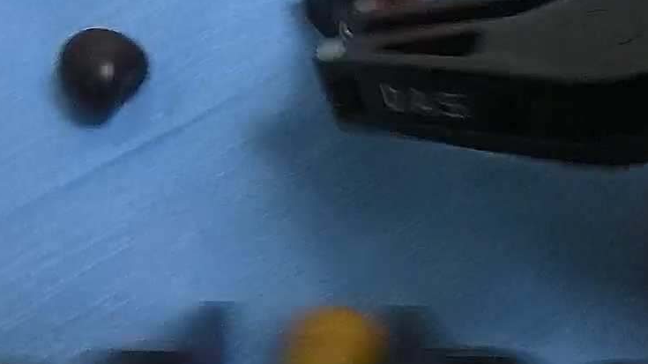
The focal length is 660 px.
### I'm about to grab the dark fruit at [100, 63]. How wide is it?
24 mm

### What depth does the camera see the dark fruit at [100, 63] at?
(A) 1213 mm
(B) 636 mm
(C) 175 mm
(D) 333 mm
C

